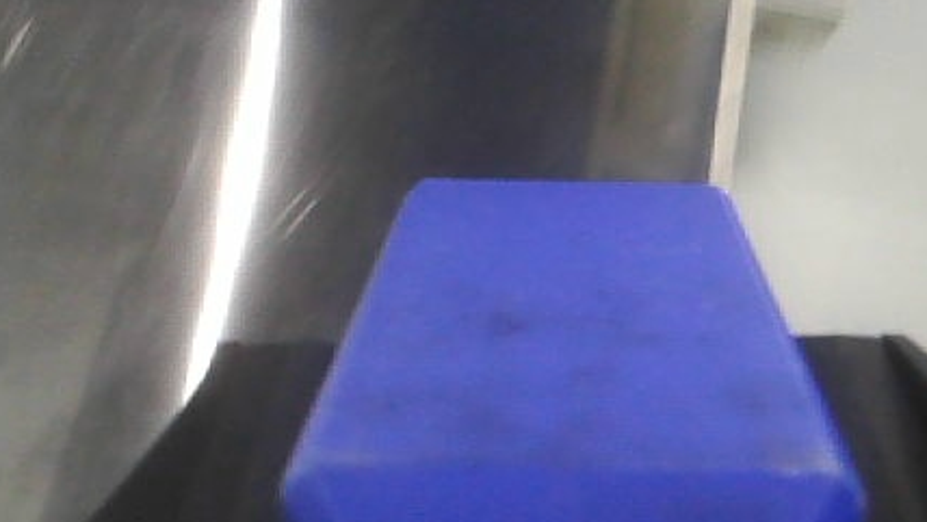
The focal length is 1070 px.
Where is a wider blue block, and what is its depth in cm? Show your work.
Location: (570, 460)
Opposite edges: (306, 428), (832, 428)
Apparent size = 832 - 306 = 526 px
Actual size ≈ 3.9 cm
Distance = focal length · actual size / apparent size = 1070 · 3.9 / 526 = 7.9 cm
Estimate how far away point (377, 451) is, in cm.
7.6
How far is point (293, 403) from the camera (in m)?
0.09
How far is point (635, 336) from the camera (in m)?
0.09
